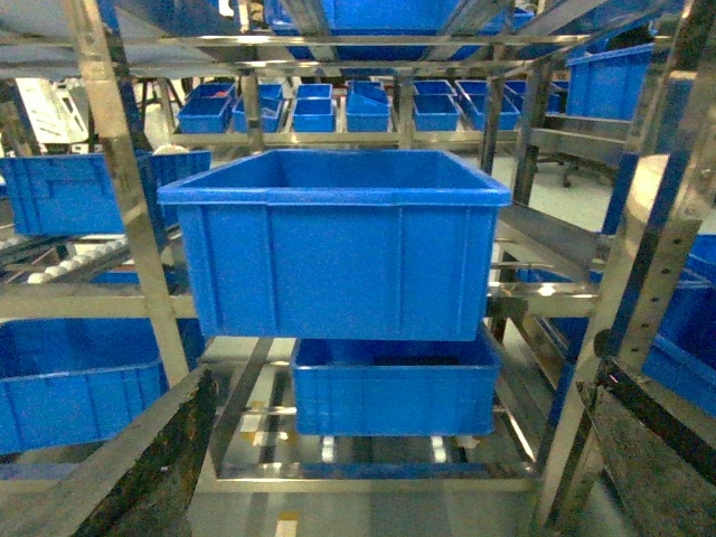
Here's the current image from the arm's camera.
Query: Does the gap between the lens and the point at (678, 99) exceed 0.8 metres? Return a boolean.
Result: False
